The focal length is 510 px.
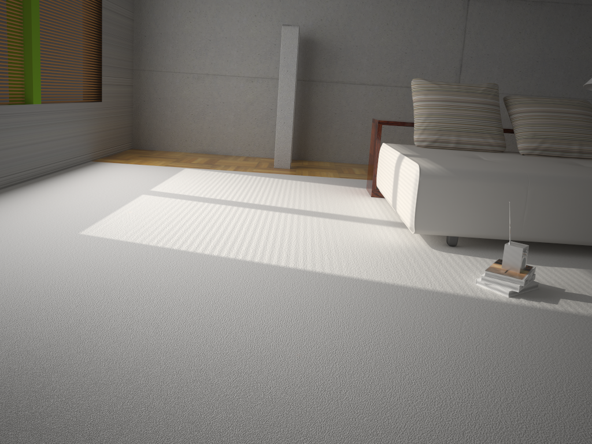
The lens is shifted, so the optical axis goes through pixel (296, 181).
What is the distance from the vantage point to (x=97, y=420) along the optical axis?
1.38 m

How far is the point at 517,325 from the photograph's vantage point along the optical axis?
2.16 m

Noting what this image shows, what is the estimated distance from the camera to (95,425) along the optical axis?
1357 millimetres

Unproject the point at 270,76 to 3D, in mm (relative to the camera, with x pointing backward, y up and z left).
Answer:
(-6965, 1424, 343)

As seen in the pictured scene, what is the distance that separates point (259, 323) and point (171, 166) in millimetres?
4057

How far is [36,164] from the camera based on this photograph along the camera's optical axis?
4598mm

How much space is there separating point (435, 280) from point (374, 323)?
683mm

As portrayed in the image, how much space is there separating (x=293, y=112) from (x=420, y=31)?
2187mm

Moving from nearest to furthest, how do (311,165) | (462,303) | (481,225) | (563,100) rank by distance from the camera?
(462,303), (481,225), (563,100), (311,165)

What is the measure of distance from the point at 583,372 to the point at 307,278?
1.22 m

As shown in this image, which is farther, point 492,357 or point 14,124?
point 14,124

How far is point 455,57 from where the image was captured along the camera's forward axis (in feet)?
22.6

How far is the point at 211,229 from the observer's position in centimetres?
333

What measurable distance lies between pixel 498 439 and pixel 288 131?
4944mm

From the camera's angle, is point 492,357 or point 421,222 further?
point 421,222

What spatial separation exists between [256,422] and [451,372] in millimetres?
723

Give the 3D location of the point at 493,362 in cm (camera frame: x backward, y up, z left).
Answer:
(-183, -65, -71)

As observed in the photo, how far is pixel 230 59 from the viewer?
22.8ft

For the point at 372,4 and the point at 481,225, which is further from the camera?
the point at 372,4

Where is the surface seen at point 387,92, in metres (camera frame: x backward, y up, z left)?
(-6.97, 1.20, -1.25)

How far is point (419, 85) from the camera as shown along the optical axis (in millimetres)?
4596

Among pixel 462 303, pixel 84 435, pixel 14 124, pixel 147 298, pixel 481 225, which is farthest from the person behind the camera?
pixel 14 124

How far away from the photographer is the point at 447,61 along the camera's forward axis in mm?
6884
